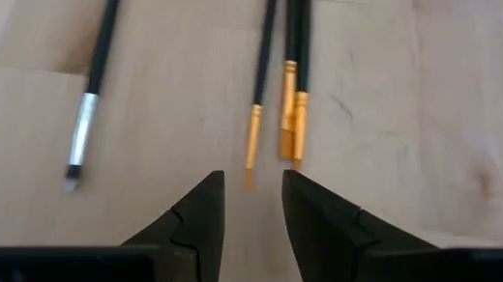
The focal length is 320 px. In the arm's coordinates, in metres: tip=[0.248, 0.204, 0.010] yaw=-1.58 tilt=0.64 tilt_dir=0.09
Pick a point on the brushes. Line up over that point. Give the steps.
Brushes: at (293, 42)
Going straight down, the gripper lands at: (252, 187)
Gap right in the picture ≈ 0.019 m
Gap up in the picture ≈ 0.063 m
Picture right, in the arm's axes = (cos(yaw), sin(yaw)) = (cos(-1.58), sin(-1.58)) = (-0.009, -1.000)
Picture up, in the arm's axes = (-sin(yaw), cos(yaw)) = (1.000, -0.009)
Move = gap right × picture right + gap up × picture up = 0.019 × (-0.009, -1.000) + 0.063 × (1.000, -0.009) = (0.063, -0.020) m
New position = tip + move = (0.248, 0.204) + (0.063, -0.020) = (0.311, 0.184) m
Distance to move = √(0.063² + (-0.020)²) = 0.066 m
Lined up to begin with (within 0.02 m)? 0.066 ≥ 0.02, so no
